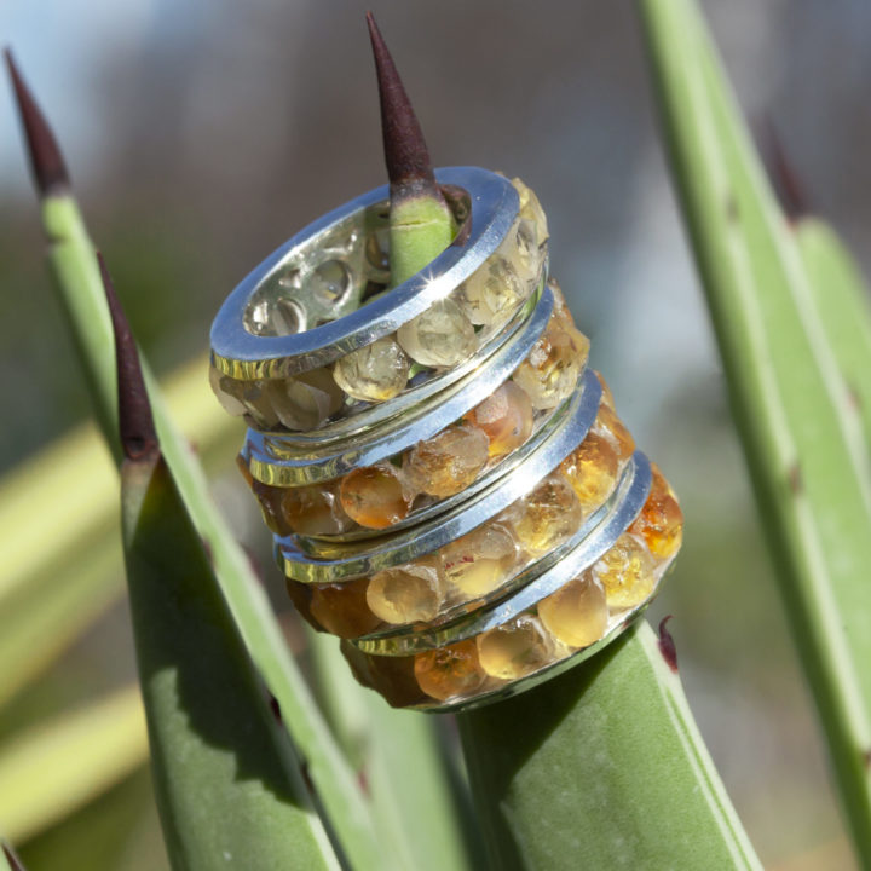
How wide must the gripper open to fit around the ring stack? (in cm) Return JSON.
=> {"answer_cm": 2.1}
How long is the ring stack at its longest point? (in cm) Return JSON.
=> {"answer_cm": 3.0}
